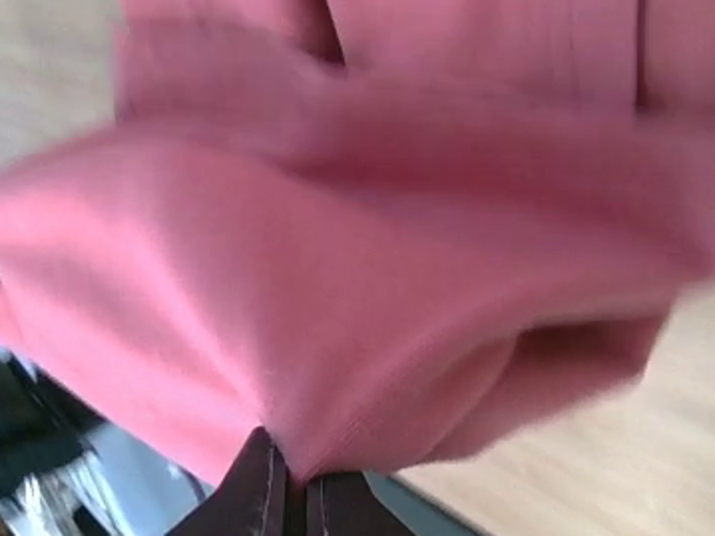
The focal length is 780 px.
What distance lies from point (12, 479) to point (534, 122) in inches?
16.02

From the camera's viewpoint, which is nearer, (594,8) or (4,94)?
(594,8)

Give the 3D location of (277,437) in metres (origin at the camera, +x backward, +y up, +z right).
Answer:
(-0.117, -0.026, -0.012)

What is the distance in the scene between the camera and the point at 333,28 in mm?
247

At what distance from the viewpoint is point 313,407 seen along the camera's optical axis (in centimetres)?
11.9

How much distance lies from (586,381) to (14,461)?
39.1 cm

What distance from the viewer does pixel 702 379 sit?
0.673 ft

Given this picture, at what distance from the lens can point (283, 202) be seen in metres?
0.177

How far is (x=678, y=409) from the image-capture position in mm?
216

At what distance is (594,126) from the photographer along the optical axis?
0.182 m

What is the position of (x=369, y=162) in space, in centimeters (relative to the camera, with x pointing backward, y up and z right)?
(-22.5, 2.9, 0.3)

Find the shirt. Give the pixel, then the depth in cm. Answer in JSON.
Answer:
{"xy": [373, 293], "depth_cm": 14.6}

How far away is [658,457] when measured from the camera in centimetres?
22.9

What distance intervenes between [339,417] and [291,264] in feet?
0.152

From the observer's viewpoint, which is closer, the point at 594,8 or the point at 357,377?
the point at 357,377

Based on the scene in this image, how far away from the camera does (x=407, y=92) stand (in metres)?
0.221

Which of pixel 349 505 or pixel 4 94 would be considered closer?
pixel 349 505

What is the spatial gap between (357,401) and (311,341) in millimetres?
17
